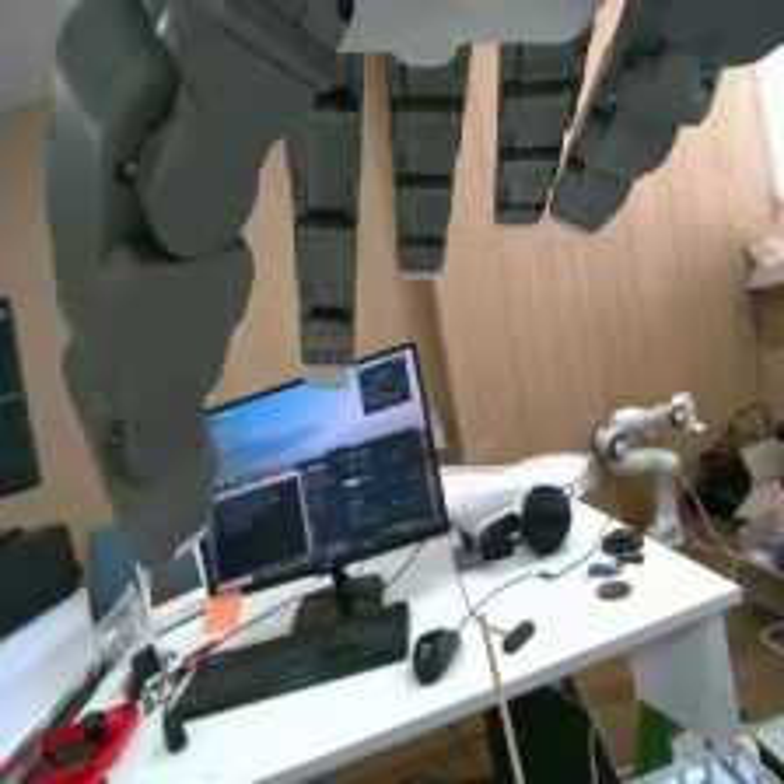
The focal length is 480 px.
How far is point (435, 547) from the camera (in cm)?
121.2
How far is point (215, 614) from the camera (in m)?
1.011
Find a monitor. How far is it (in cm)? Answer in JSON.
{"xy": [313, 481], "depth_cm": 104.8}
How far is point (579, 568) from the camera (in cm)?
91.8
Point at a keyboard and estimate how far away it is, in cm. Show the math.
Position in the image: (302, 659)
Edges: (182, 693), (408, 629)
Size in pixels = sqrt((408 - 182)**2 + (693 - 629)**2) = 235 px
Actual size ~ 43.3 cm
Distance from the camera = focal length * actual size / size in pixels = 480 * 43.3 / 235 = 88.4 cm
